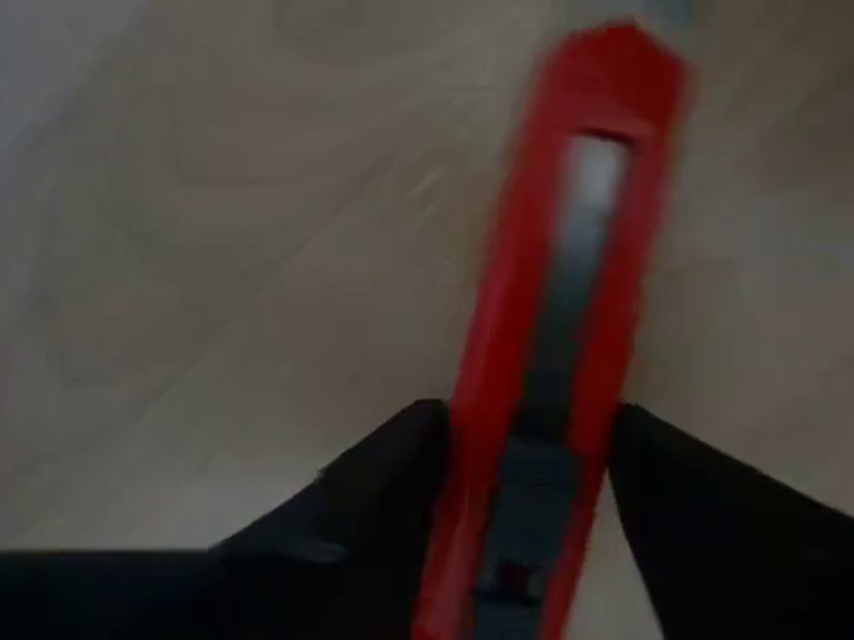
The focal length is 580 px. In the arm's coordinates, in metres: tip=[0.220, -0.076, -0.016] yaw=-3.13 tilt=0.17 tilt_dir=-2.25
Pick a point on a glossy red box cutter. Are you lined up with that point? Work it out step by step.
Glossy red box cutter: pixel (564, 320)
Going straight down, the gripper lands at: (521, 425)
Error right in the picture ≈ 0.003 m
Error up in the picture ≈ 0.023 m
Picture right, in the arm's axes = (cos(yaw), sin(yaw)) = (cos(-3.13), sin(-3.13)) = (-1.000, -0.012)
Picture up, in the arm's axes = (-sin(yaw), cos(yaw)) = (0.012, -1.000)
Move = error right × picture right + error up × picture up = 0.003 × (-1.000, -0.012) + 0.023 × (0.012, -1.000) = (-0.003, -0.023) m
Goal = tip + move = (0.220, -0.076) + (-0.003, -0.023) = (0.217, -0.099) m
Distance to move = √((-0.003)² + (-0.023)²) = 0.023 m
Lined up (within 0.02 m)? 0.023 ≥ 0.02, so no
